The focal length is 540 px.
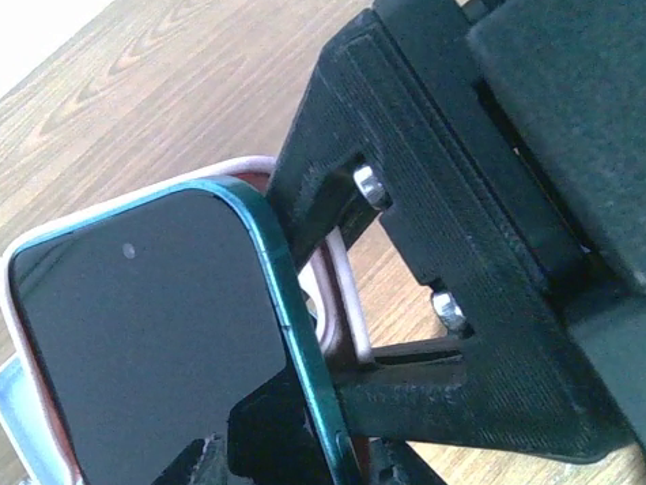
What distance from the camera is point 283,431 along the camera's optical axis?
86 millimetres

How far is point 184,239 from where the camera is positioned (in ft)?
0.282

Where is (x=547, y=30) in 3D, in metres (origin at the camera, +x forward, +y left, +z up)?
(0.050, -0.020, 0.019)

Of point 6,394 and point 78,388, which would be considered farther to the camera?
point 6,394

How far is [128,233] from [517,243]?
63mm

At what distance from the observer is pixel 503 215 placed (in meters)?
0.065

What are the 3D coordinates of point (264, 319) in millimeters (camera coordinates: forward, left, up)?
(83, 9, -12)

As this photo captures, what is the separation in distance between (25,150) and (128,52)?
0.105 meters

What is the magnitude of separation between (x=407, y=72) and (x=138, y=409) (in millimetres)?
79

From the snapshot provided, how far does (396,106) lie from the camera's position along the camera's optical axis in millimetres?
71

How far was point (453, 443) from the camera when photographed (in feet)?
0.256

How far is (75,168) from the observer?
1.184 ft

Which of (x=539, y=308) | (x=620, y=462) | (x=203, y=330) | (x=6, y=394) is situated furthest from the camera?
(x=6, y=394)

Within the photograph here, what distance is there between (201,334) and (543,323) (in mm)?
54

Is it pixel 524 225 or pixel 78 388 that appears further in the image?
pixel 78 388

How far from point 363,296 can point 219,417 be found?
0.200 m

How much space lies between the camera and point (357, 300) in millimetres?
99

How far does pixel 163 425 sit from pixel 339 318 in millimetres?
40

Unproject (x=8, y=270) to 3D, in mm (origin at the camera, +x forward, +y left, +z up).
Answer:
(109, 67, -6)

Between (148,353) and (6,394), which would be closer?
(148,353)

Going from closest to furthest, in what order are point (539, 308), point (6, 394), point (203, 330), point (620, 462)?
1. point (539, 308)
2. point (203, 330)
3. point (620, 462)
4. point (6, 394)

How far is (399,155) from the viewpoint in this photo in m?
0.071

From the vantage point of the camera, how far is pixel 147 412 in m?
0.101
